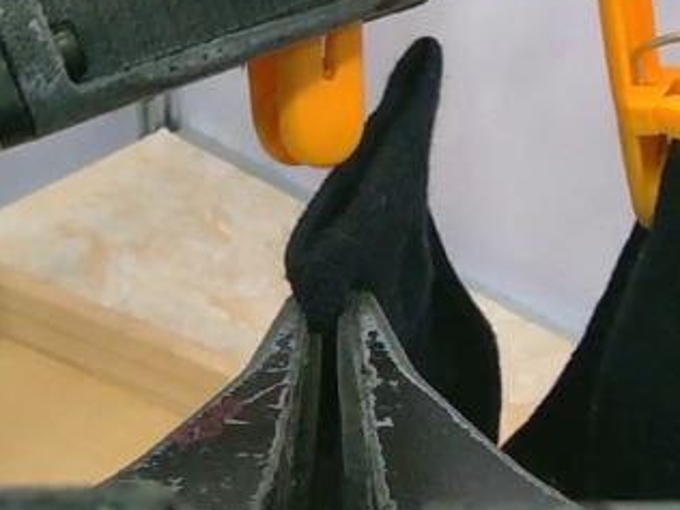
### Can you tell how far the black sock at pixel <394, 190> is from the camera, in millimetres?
152 mm.

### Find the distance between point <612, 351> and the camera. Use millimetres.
168 mm.

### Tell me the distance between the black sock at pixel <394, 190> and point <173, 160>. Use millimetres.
668 mm.

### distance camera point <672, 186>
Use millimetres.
150 mm.

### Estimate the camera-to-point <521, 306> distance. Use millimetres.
688 mm.

